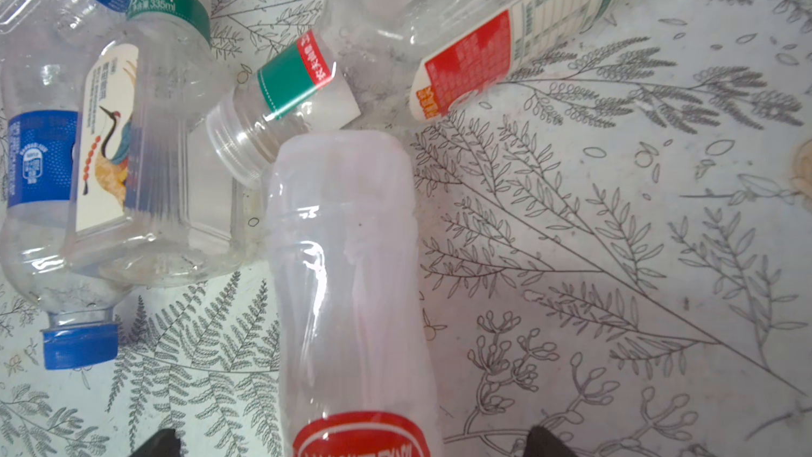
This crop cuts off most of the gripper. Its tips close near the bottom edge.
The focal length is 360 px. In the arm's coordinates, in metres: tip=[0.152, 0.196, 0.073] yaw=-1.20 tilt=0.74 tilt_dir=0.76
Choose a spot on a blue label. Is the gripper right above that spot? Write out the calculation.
Blue label: at (41, 132)
Spot straight below the gripper: (358, 441)
Error right in the image ≈ -0.151 m
Error up in the image ≈ 0.113 m
Image right, in the arm's axes = (cos(yaw), sin(yaw)) = (cos(-1.20), sin(-1.20)) = (0.362, -0.932)
Image up, in the arm's axes = (-sin(yaw), cos(yaw)) = (0.932, 0.362)
Move = error right × image right + error up × image up = -0.151 × (0.362, -0.932) + 0.113 × (0.932, 0.362) = (0.051, 0.182) m
New position = tip + move = (0.152, 0.196) + (0.051, 0.182) = (0.203, 0.378) m
Length of the move = √(0.051² + 0.182²) = 0.189 m
Lined up (within 0.02 m)? 0.189 ≥ 0.02, so no
